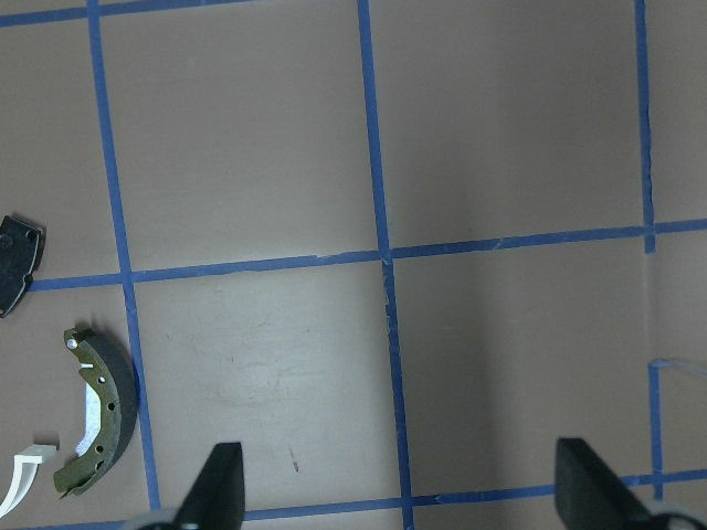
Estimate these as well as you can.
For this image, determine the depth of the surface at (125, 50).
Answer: Roughly 45.4 cm.
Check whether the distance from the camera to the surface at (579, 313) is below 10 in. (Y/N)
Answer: N.
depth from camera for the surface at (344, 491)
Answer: Roughly 48.9 cm.
